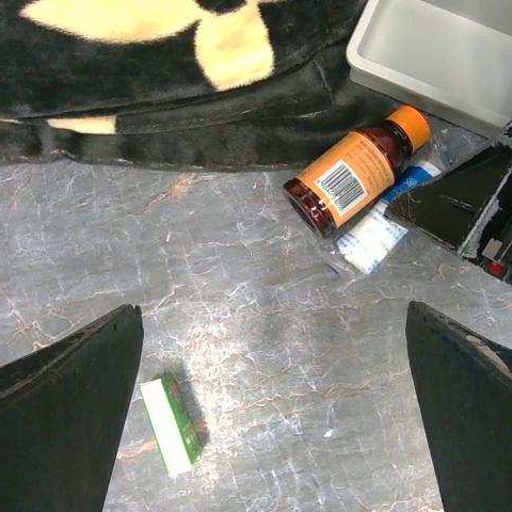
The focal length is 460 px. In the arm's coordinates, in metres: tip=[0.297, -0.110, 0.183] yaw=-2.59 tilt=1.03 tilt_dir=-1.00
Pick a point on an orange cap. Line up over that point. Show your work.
Orange cap: pixel (408, 116)
Where the gripper would land: (283, 321)
Gap right in the image ≈ 0.082 m
Gap up in the image ≈ 0.129 m
Image right, in the arm's axes = (cos(yaw), sin(yaw)) = (cos(-2.59), sin(-2.59)) = (-0.852, -0.524)
Image up, in the arm's axes = (-sin(yaw), cos(yaw)) = (0.524, -0.852)
Move = gap right × image right + gap up × image up = 0.082 × (-0.852, -0.524) + 0.129 × (0.524, -0.852) = (-0.002, -0.153) m
Goal = tip + move = (0.297, -0.110) + (-0.002, -0.153) = (0.295, -0.263) m
Distance to move = √((-0.002)² + (-0.153)²) = 0.153 m
Lined up before moving (within 0.02 m)? 0.153 ≥ 0.02, so no
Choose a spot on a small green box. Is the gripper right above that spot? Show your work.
Small green box: pixel (172, 424)
Where the gripper would land: (283, 321)
Gap right in the image ≈ -0.068 m
Gap up in the image ≈ -0.063 m
Image right, in the arm's axes = (cos(yaw), sin(yaw)) = (cos(-2.59), sin(-2.59)) = (-0.852, -0.524)
Image up, in the arm's axes = (-sin(yaw), cos(yaw)) = (0.524, -0.852)
Move = gap right × image right + gap up × image up = -0.068 × (-0.852, -0.524) + (-0.063) × (0.524, -0.852) = (0.025, 0.089) m
Goal = tip + move = (0.297, -0.110) + (0.025, 0.089) = (0.322, -0.021) m
Distance to move = √(0.025² + 0.089²) = 0.092 m
Lined up (within 0.02 m)? 0.092 ≥ 0.02, so no
